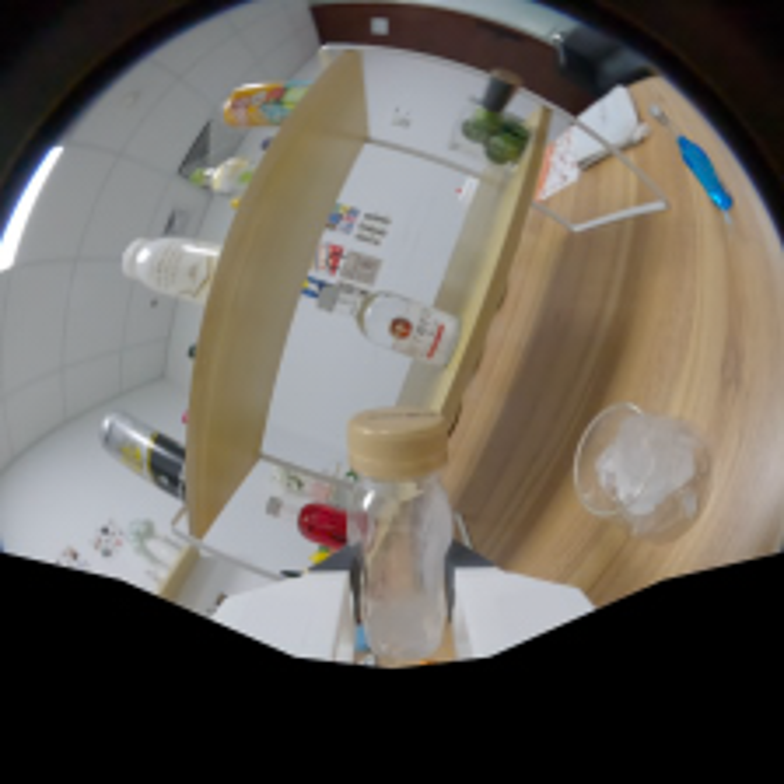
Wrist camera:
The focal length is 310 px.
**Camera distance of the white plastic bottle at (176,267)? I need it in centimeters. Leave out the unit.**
17.8

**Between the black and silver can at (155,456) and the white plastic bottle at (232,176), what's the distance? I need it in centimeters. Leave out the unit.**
25.7

